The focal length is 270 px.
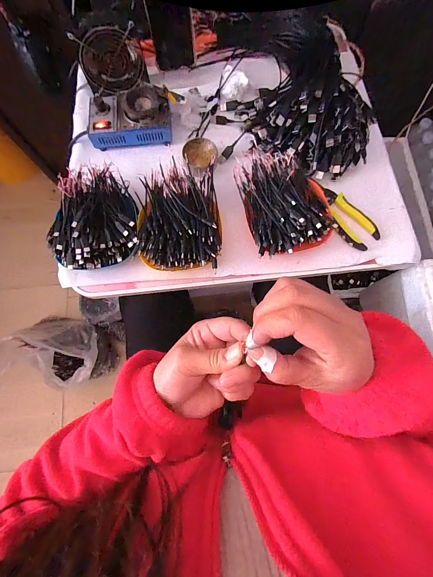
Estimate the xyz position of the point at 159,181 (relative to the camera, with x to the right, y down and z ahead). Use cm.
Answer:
(-9.4, -17.8, 45.2)

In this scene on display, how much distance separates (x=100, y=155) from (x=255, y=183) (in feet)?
1.033

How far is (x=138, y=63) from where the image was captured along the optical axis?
1.764ft

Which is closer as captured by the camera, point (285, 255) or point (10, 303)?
point (285, 255)

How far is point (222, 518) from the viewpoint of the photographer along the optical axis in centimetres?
20.6

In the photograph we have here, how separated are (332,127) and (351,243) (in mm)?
195

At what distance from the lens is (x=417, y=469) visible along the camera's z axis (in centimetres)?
20.2

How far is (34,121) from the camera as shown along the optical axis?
0.764 meters

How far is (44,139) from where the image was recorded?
82.3 cm

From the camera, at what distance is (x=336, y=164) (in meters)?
0.479

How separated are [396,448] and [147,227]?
0.396 metres

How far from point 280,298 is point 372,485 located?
0.495 feet

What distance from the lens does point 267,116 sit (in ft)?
1.576

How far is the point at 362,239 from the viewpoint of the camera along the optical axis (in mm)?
465

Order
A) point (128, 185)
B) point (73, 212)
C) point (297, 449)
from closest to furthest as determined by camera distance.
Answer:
point (297, 449) < point (73, 212) < point (128, 185)

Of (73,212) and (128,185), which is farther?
(128,185)

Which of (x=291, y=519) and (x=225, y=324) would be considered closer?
(x=291, y=519)

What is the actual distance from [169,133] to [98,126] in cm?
12.8

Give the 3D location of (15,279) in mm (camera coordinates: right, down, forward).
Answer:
(-869, -40, 1181)

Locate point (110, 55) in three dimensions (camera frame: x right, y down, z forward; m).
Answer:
(-0.198, -0.434, 0.509)

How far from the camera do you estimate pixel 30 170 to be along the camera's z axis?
1.135 metres

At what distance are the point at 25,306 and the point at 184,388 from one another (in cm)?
128.1

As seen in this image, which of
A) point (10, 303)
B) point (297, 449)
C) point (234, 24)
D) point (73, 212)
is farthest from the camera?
point (10, 303)
